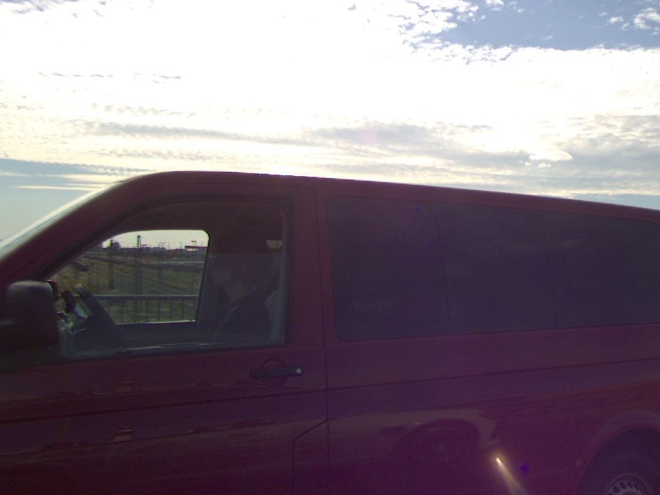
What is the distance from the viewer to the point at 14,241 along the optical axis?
7.56 feet

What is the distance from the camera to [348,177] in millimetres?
2802

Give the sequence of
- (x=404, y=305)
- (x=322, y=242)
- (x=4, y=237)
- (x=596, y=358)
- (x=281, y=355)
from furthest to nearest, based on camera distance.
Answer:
1. (x=404, y=305)
2. (x=596, y=358)
3. (x=322, y=242)
4. (x=281, y=355)
5. (x=4, y=237)

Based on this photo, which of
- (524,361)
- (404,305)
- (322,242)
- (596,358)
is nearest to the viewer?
(322,242)

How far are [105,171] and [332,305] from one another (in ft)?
3.05

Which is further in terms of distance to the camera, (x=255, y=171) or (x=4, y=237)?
(x=255, y=171)

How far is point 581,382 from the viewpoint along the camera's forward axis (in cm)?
300

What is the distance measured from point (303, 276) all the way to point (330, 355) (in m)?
0.31

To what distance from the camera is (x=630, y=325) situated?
3185 millimetres

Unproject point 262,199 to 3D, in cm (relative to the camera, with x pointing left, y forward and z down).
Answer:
(26, 270, -18)

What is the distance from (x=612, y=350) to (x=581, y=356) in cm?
20

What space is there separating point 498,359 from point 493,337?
0.09 metres

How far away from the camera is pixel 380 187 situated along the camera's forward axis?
2.86 m

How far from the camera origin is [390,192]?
9.40ft

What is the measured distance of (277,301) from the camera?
98.1 inches

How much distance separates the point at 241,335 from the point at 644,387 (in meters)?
2.03

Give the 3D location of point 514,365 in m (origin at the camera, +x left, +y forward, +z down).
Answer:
(-0.82, 2.84, 0.51)

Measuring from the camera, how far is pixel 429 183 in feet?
9.96

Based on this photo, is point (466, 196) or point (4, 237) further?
point (466, 196)

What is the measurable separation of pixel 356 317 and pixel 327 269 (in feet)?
0.70

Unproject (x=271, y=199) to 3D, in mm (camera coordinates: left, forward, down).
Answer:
(218, 2674, -182)

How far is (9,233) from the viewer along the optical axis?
2311mm
